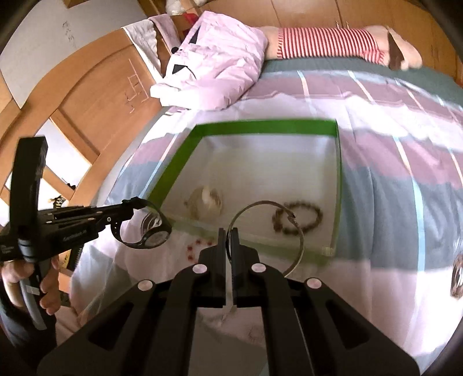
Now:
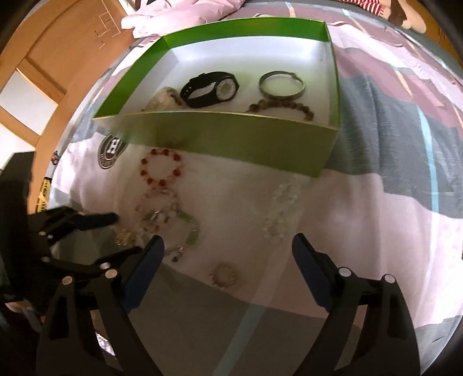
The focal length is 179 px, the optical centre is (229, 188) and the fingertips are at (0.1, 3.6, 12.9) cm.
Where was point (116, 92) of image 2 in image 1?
[160, 185]
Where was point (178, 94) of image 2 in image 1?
[217, 193]
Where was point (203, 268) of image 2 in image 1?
[242, 328]
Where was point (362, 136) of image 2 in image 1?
[360, 226]
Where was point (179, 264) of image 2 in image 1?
[223, 326]
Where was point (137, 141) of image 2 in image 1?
[181, 228]
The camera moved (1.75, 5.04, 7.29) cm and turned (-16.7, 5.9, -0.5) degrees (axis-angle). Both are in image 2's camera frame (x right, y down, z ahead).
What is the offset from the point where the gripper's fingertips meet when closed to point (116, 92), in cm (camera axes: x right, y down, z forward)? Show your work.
Same point in image 1: (160, 185)
Lens distortion: too large to triangulate
Depth ~ 19.6 cm
Right of the camera ~ -16.7 cm
Down from the camera ~ -14.1 cm
From the fingertips = (right, down, depth) - fingertips = (-16.7, -14.1, 19.6) - (0.1, 3.6, 12.9) = (-16.8, -17.7, 6.7) cm
Between the fingers? no
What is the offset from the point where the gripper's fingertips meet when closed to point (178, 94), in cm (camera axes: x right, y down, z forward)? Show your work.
Same point in image 1: (217, 193)
Lens distortion: too large to triangulate
Depth ~ 21.2 cm
Right of the camera ~ -6.9 cm
Down from the camera ~ -12.8 cm
From the fingertips = (right, down, depth) - fingertips = (-6.9, -12.8, 21.2) - (0.1, 3.6, 12.9) = (-7.0, -16.4, 8.3) cm
Between the fingers? no
